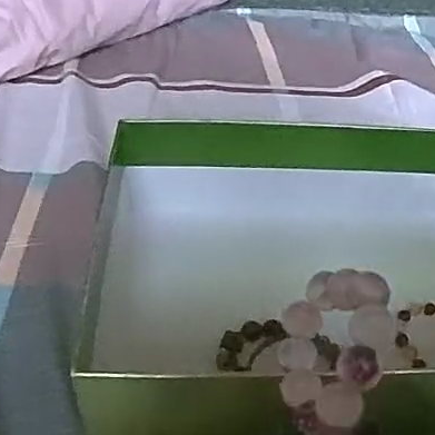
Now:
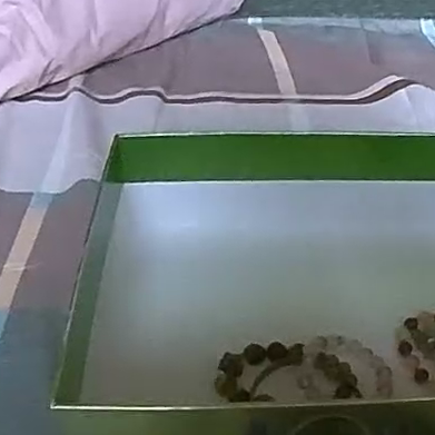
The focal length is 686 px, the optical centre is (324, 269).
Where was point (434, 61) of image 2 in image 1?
[417, 58]
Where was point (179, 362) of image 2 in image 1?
[183, 338]
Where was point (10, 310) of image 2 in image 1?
[15, 286]
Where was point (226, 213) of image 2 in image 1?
[221, 197]
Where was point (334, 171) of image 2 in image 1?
[325, 161]
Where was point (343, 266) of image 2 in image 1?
[331, 251]
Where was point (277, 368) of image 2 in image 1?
[272, 344]
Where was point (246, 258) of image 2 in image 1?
[240, 241]
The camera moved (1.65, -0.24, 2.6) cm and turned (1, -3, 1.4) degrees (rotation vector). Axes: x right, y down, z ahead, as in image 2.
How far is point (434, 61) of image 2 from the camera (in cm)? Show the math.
Same point in image 1: (417, 58)
Lens distortion: too large to triangulate
Depth by eye ≈ 68.7 cm
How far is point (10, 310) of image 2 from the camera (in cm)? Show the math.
Same point in image 1: (15, 286)
Lens distortion: too large to triangulate
Depth by eye ≈ 37.2 cm
